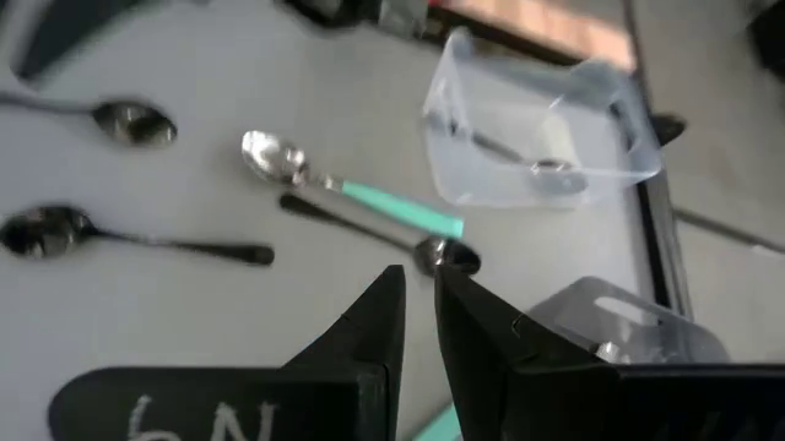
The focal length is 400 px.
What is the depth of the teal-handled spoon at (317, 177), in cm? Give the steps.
True size ≈ 18.4 cm
Opposite edges: (241, 144), (450, 237)
Size in pixels = sqrt((450 - 241)^2 + (237 - 144)^2) = 229 px
Depth = focal length * true size / size in pixels = 400 * 18.4 / 229 = 32.1 cm
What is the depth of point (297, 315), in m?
0.287
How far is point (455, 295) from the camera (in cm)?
8.9
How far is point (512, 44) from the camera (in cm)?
48.3
